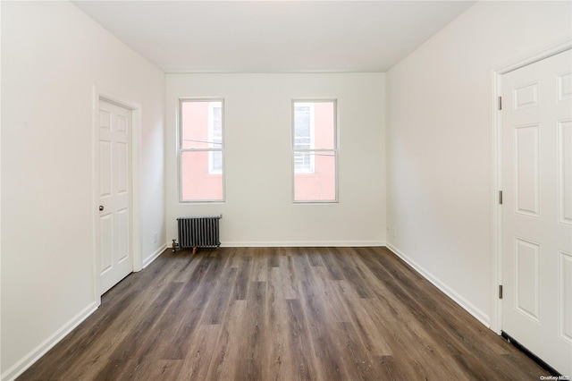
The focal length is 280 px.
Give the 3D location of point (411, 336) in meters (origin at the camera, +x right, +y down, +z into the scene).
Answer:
(1.00, 1.16, 2.23)

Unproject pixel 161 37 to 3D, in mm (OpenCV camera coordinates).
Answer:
(-1422, -1748, 3197)

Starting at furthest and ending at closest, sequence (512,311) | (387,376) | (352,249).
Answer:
(352,249) > (512,311) > (387,376)

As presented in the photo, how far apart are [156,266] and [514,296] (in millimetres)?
3946

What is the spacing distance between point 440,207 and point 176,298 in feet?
9.88

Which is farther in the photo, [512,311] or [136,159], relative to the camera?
[136,159]

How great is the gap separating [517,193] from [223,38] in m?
3.25

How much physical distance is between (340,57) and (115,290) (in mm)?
4052

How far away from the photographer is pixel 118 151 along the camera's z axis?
3289mm

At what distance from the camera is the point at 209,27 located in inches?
117

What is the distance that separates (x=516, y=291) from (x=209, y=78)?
4671 mm

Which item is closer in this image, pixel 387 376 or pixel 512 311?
pixel 387 376

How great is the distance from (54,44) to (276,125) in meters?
2.96

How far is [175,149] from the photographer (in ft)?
15.2

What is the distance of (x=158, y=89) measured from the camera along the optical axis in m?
4.31

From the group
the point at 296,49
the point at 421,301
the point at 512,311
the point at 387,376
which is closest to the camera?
the point at 387,376

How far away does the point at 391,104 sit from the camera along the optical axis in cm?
442

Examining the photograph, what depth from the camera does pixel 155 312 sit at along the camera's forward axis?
8.66 feet

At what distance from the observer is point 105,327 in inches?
94.2

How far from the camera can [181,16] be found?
2.76 m

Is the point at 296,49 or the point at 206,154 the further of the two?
the point at 206,154

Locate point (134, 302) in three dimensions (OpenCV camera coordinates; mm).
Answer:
(-1532, 1135, 2836)

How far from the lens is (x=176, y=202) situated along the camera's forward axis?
15.4 ft
